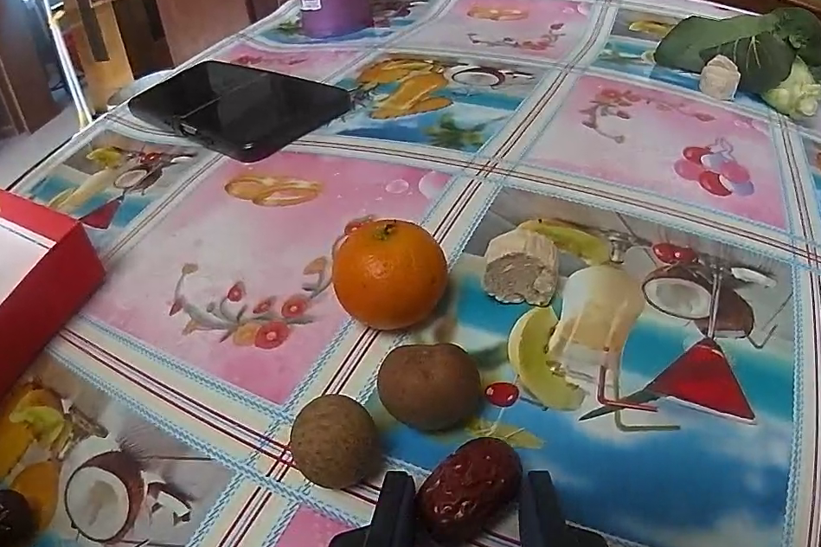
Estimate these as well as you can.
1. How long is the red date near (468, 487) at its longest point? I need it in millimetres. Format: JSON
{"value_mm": 29}
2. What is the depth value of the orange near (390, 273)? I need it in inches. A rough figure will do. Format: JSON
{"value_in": 6}
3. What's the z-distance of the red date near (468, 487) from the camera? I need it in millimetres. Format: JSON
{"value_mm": 118}
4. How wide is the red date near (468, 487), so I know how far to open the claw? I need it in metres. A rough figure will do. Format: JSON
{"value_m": 0.02}
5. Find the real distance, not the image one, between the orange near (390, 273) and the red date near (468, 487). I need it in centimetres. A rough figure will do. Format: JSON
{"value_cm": 7}
